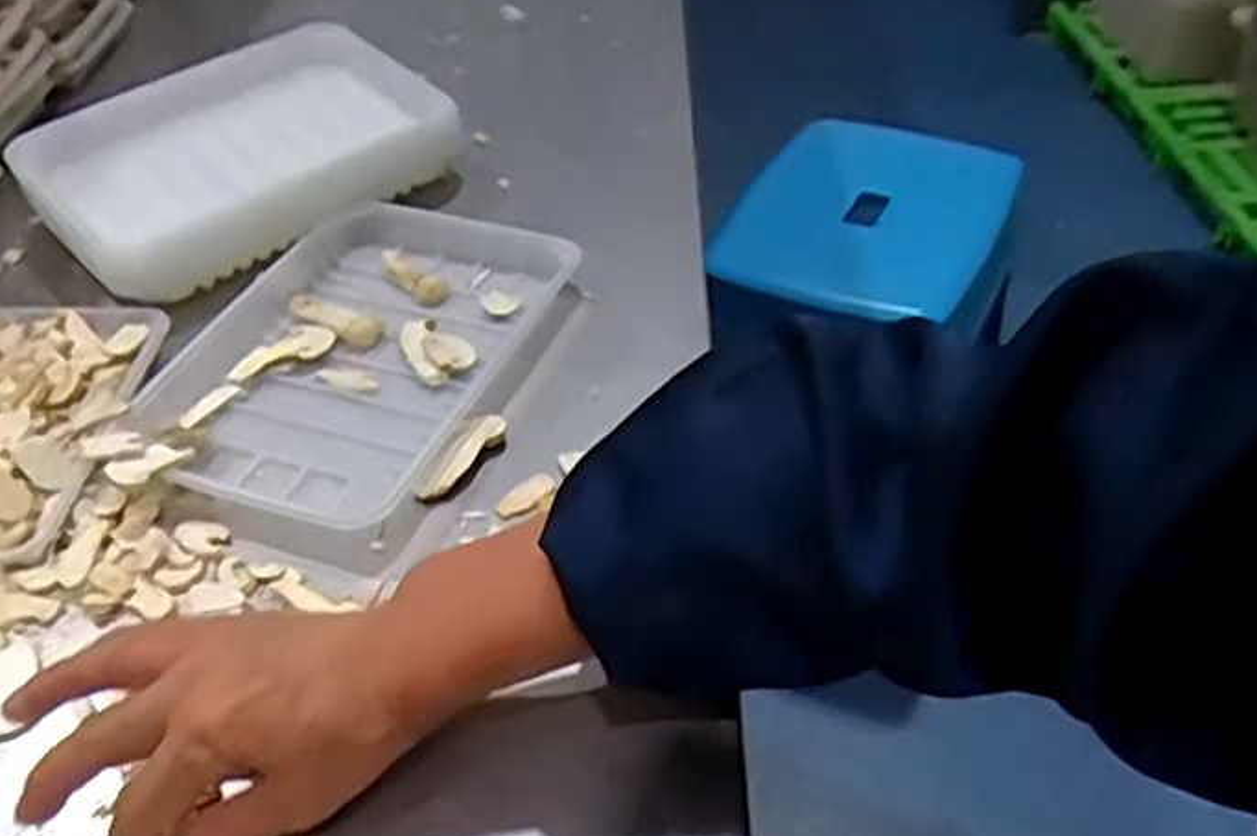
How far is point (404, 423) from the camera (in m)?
0.555
